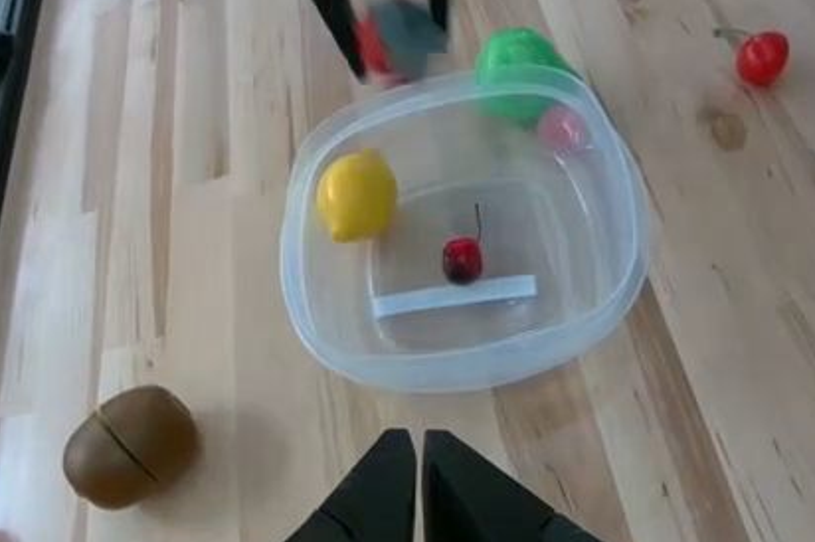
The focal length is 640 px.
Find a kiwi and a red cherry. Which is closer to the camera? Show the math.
Kiwi: pixel (133, 444), depth ≈ 29.9 cm
Red cherry: pixel (766, 48), depth ≈ 34.2 cm
Comparison: 29.9 < 34.2
Closer to the camera: kiwi
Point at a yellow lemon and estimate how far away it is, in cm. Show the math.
Pixel: (357, 190)
Opposite edges: (357, 153), (357, 238)
Apparent size = 238 − 153 = 85 px
Physical size ≈ 4.5 cm
Distance from the camera = focal length × physical size / apparent size = 640 × 4.5 / 85 = 33.9 cm
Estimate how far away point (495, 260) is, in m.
0.349
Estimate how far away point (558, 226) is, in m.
0.348
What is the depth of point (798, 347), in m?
0.288
